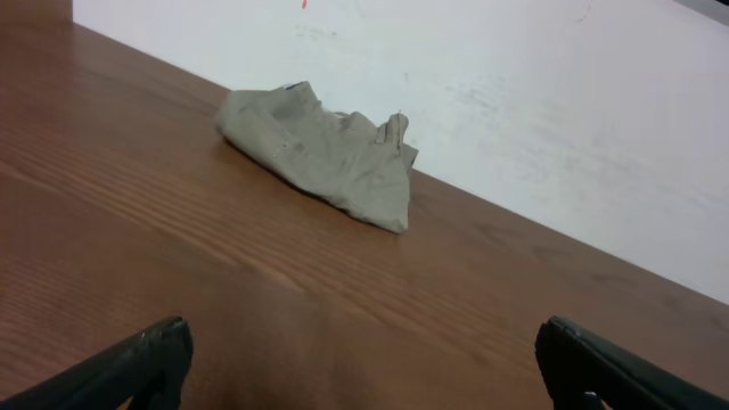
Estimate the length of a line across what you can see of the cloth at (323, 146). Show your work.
True size ≈ 24.9 cm
Opposite edges: (220, 110), (408, 177)
Size in the image = √((408 - 220)² + (177 - 110)²) = 200 px
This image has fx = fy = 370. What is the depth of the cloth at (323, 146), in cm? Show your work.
Depth = focal length · true size / size in the image = 370 · 24.9 / 200 = 46.1 cm
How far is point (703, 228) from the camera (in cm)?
61.0
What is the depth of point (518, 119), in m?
0.57
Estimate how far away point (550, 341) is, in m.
0.09
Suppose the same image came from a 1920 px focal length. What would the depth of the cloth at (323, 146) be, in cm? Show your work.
Depth = focal length · true size / size in the image = 1920 · 24.9 / 200 = 239.0 cm
